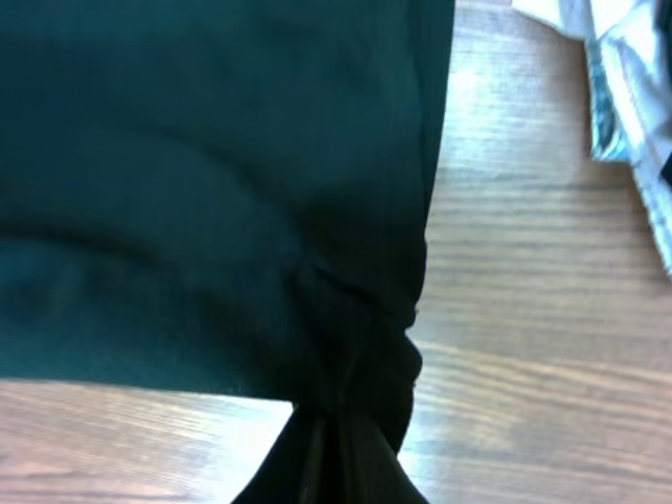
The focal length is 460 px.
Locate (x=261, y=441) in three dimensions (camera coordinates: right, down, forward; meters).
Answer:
(-0.059, 0.149, 0.355)

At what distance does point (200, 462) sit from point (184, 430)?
0.03 m

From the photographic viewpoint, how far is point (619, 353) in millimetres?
296

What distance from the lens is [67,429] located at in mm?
387

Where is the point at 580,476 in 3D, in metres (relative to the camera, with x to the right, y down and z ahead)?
(0.170, 0.156, 0.315)

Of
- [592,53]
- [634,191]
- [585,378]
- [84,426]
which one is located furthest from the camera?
[84,426]

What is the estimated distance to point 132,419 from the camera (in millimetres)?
373

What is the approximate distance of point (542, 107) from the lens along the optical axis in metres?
0.28

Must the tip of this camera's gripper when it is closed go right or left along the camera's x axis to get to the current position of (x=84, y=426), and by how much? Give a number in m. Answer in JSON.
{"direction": "left", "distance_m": 0.213}

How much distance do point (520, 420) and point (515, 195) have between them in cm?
15.6

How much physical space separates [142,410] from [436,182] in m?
0.29

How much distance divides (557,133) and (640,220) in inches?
2.91

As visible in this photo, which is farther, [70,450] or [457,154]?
[70,450]

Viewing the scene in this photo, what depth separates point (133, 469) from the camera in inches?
15.05

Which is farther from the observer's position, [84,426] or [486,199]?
[84,426]

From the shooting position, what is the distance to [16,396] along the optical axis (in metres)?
0.39

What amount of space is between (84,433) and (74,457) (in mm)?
27

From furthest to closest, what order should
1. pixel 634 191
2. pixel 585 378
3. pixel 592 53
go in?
pixel 585 378 → pixel 634 191 → pixel 592 53

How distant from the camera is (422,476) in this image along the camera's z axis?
0.34 meters

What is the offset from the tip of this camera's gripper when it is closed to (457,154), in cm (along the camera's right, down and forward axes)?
(7.9, -9.7, 19.6)

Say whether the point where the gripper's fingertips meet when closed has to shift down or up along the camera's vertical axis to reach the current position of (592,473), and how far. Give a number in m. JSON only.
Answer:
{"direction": "down", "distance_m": 0.119}

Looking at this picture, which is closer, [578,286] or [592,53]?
[592,53]

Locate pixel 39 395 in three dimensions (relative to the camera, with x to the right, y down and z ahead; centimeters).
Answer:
(-25.5, 12.4, 38.5)

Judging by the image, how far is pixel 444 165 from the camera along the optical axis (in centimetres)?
29.4

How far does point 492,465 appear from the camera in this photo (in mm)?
325

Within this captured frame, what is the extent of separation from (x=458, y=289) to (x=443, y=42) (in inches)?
6.11

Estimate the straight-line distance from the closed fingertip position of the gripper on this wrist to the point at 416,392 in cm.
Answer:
24.7
